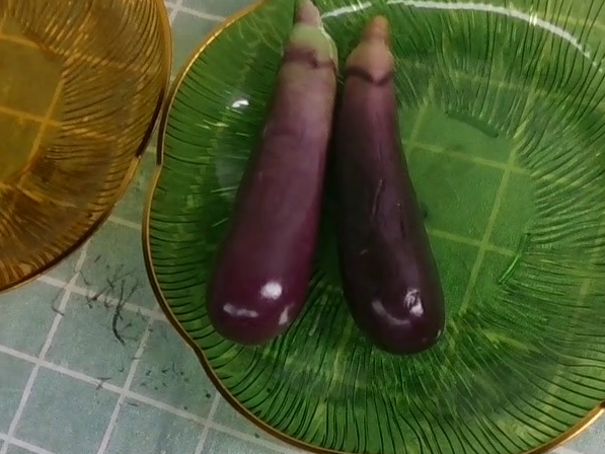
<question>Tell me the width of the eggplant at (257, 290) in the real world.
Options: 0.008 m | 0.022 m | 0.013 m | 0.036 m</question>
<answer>0.036 m</answer>
